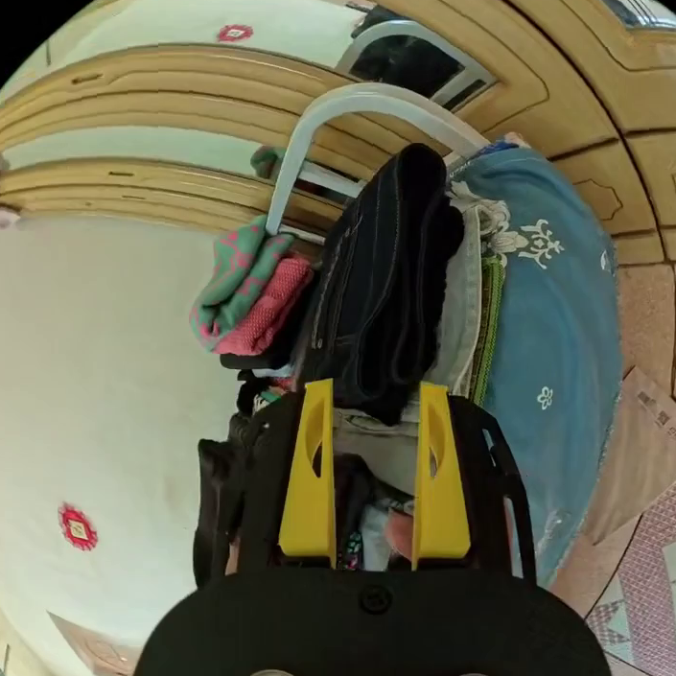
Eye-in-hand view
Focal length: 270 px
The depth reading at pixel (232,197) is fifty-seven centimetres.
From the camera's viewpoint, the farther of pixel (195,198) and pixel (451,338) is pixel (195,198).
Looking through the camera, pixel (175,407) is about eighty-one centimetres away.
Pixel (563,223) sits seventeen centimetres from the camera.
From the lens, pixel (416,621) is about three centimetres away.
